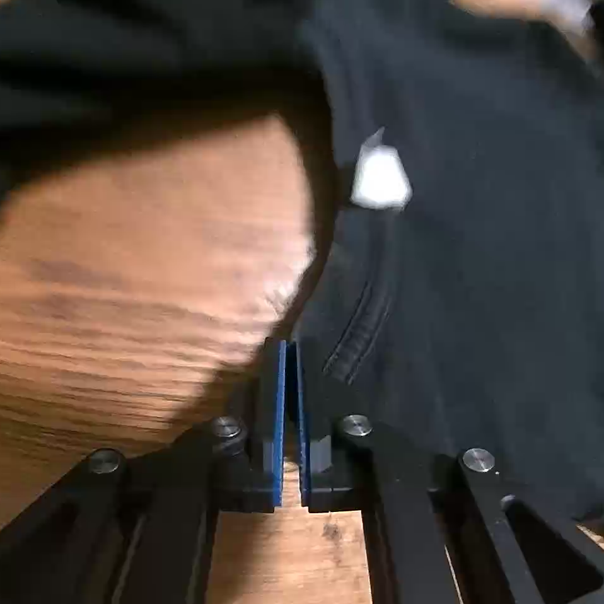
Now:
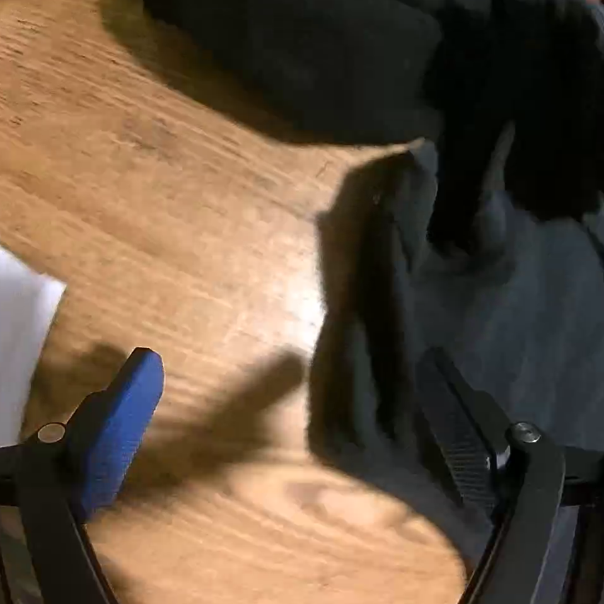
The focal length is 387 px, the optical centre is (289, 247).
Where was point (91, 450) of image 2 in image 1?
on the gripper
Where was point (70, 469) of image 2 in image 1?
on the gripper
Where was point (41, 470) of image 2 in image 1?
on the gripper
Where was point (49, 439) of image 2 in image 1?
on the gripper
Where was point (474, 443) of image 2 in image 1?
on the gripper
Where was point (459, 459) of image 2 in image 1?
on the gripper
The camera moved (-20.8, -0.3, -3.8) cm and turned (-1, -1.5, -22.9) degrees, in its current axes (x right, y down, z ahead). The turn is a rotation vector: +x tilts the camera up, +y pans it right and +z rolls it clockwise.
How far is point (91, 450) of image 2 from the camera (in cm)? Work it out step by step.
Same point in image 1: it moves with the camera, so can't triangulate
Depth by eye: about 6.1 cm
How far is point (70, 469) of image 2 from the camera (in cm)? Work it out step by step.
Same point in image 1: it moves with the camera, so can't triangulate
Depth by eye: about 5.7 cm
